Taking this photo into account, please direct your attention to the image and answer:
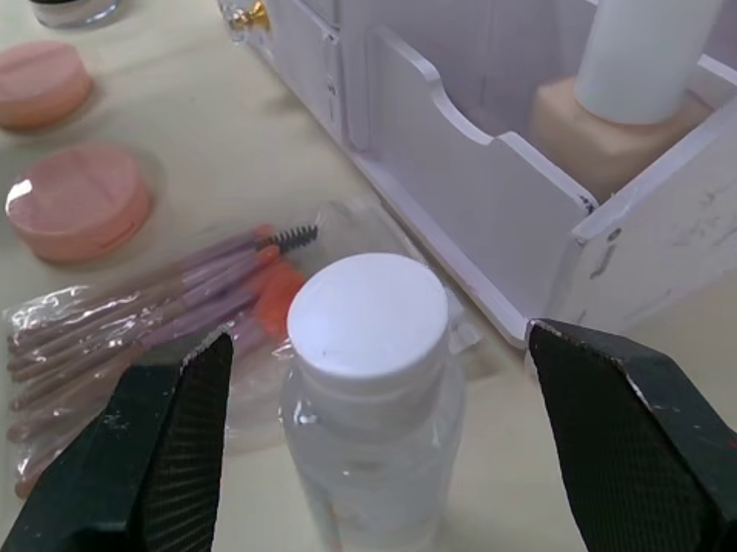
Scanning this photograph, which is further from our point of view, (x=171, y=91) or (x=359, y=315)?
(x=171, y=91)

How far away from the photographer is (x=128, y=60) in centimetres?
31.4

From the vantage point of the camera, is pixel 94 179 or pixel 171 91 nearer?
pixel 94 179

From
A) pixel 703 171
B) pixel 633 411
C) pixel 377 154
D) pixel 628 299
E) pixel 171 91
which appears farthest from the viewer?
pixel 171 91

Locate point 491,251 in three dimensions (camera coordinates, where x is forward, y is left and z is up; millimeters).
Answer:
(185, -37, 7)

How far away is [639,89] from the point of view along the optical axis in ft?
0.453

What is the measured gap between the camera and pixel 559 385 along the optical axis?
3.89 inches

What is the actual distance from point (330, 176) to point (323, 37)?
0.056 meters

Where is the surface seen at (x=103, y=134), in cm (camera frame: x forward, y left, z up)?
(27.5, 12.3, 6.6)

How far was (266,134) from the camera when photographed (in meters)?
0.268

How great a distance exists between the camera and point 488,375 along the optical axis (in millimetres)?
188

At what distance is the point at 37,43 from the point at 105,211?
0.142 m

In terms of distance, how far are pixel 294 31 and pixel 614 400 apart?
0.201 meters

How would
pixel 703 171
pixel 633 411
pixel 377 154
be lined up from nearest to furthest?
pixel 633 411, pixel 703 171, pixel 377 154

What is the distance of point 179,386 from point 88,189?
0.183 meters

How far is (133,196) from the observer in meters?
0.231

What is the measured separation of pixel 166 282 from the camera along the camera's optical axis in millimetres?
214

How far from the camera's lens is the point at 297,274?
21.1 cm

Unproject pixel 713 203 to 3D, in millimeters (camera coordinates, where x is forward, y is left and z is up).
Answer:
(159, -87, 18)

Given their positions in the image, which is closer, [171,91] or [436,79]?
[436,79]

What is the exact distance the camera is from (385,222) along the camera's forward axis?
8.93 inches

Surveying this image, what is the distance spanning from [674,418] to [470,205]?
0.405 ft

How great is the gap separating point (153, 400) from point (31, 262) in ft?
0.608
